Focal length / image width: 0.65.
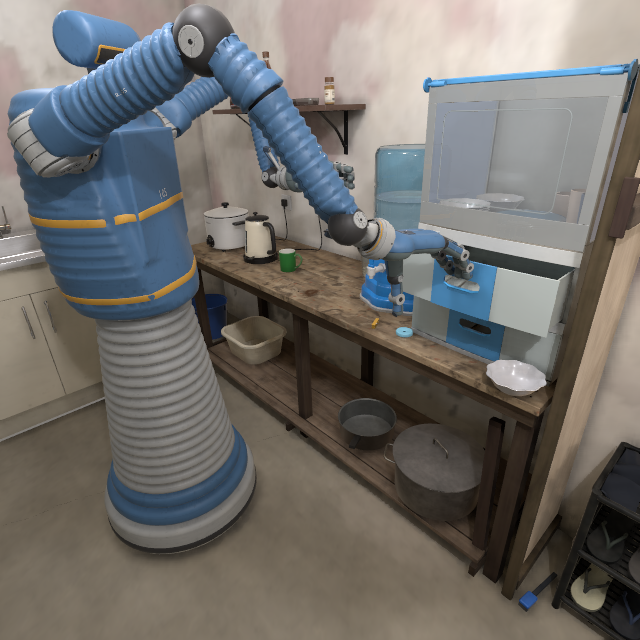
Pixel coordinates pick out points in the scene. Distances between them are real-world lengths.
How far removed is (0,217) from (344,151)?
189.0 centimetres

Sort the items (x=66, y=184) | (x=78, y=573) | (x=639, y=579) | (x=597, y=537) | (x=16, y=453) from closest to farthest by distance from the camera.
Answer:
(x=66, y=184) → (x=639, y=579) → (x=597, y=537) → (x=78, y=573) → (x=16, y=453)

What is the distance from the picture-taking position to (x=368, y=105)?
5.959 feet

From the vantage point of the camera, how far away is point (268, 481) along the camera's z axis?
73.81 inches

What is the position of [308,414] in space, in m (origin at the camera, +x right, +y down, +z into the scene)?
(-0.056, 0.462, 2.062)

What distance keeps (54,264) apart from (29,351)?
46.81 inches

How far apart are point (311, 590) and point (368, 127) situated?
1834 mm

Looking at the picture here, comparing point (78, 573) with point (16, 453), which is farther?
point (16, 453)

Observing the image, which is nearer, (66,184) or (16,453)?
(66,184)

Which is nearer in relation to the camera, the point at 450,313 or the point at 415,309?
the point at 450,313

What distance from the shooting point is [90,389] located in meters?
2.391

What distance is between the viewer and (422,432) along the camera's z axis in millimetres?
1669

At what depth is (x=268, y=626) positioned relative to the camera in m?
1.346

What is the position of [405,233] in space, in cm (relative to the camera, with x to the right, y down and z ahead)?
(18.7, -18.9, 92.3)

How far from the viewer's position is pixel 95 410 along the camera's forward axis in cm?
236.6

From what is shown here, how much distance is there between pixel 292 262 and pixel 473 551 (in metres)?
1.365

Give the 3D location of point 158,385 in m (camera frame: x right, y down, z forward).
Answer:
(-0.525, 0.213, 1.370)

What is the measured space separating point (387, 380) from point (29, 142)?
1853 mm

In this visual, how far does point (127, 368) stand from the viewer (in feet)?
4.423

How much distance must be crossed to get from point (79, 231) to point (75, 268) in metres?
0.111

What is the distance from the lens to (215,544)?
5.275ft

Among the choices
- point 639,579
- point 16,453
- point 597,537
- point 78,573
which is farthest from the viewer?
point 16,453

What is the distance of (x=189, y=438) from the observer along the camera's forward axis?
147.4cm
